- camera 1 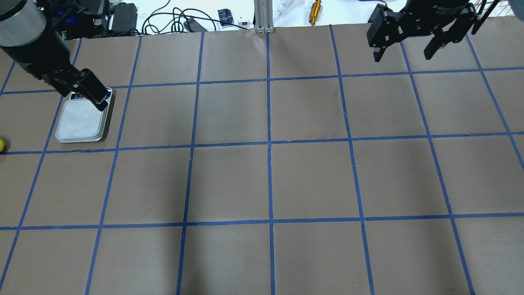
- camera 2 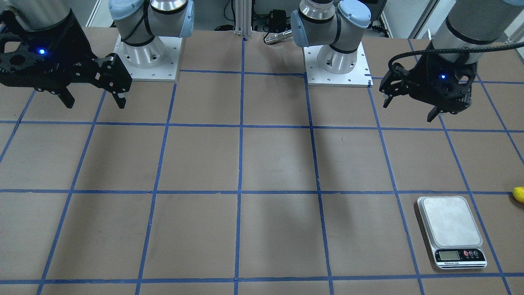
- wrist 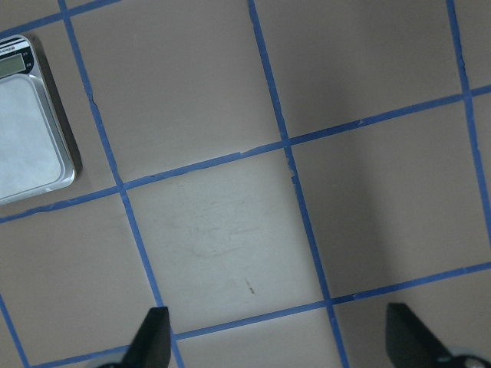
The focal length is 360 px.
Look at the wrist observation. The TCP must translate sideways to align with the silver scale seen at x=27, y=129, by 11.8 inches to the left.
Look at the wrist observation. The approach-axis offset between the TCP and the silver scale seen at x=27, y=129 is 12.1 inches.
